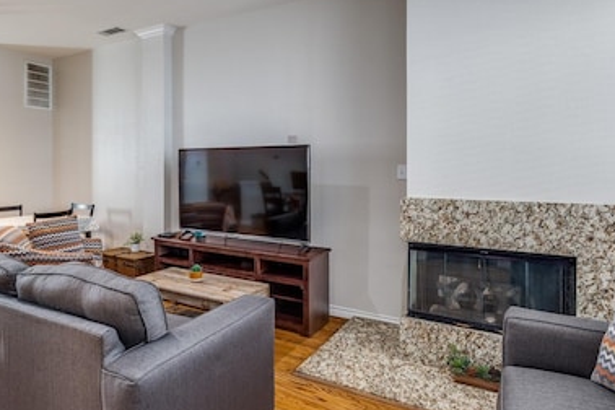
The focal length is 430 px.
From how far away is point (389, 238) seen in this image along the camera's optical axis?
3.68 m

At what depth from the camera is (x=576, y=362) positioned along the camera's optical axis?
6.13ft

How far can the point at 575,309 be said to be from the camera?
104 inches

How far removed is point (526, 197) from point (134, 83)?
4215mm

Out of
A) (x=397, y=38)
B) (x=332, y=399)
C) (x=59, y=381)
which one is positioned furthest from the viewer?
(x=397, y=38)

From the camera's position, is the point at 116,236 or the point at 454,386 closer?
the point at 454,386

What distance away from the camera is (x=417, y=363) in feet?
9.81

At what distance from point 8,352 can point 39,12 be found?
361cm

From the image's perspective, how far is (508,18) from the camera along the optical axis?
264 cm

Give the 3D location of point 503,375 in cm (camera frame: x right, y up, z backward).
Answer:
(76, -66, -188)

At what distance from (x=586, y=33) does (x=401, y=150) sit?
142 centimetres

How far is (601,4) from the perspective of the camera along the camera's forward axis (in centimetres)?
246

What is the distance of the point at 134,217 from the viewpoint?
501 centimetres

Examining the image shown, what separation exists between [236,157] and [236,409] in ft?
7.74

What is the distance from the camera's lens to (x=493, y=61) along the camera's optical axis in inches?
106

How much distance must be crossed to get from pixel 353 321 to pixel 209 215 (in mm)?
1564

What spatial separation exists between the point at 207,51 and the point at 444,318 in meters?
3.30

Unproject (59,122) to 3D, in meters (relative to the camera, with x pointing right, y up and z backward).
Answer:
(-3.45, 1.14, -5.54)

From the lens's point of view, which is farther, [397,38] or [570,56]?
[397,38]

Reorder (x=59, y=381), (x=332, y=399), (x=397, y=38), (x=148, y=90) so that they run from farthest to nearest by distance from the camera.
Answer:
(x=148, y=90), (x=397, y=38), (x=332, y=399), (x=59, y=381)

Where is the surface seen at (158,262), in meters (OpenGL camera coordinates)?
(-1.46, -0.55, -4.10)

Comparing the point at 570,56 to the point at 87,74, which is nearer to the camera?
the point at 570,56

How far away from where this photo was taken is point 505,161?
8.93 feet
